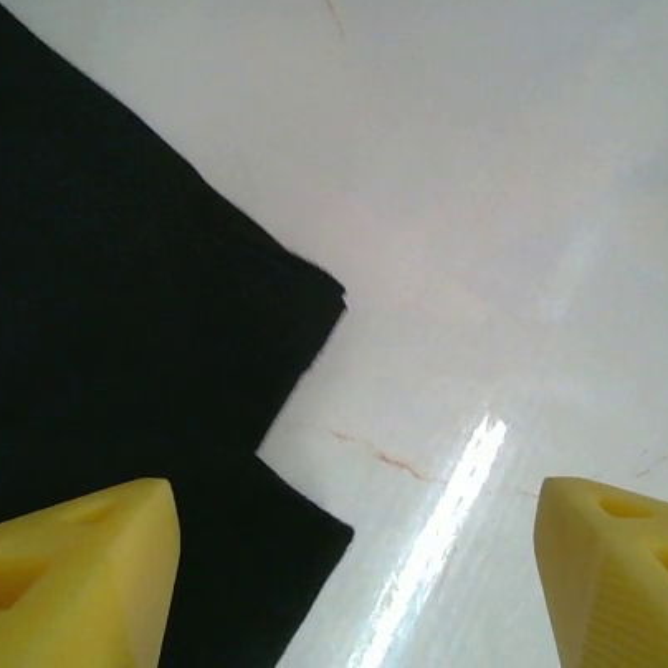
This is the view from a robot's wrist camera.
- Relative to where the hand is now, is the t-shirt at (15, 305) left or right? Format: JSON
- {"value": "left"}
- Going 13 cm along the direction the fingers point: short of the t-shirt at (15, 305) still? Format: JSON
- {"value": false}
